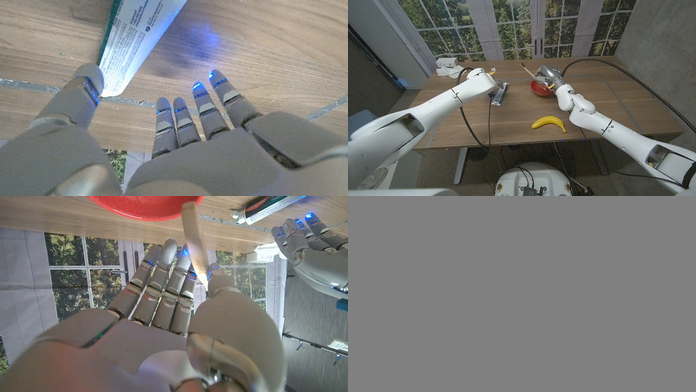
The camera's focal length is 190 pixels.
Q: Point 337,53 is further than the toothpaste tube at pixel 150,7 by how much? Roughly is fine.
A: 5 centimeters.
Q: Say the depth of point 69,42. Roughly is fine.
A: 20 centimeters.
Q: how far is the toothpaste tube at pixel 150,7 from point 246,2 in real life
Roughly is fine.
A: 8 centimeters.
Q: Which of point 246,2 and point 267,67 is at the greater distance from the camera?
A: Point 267,67.
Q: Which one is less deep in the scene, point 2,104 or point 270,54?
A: Point 270,54.
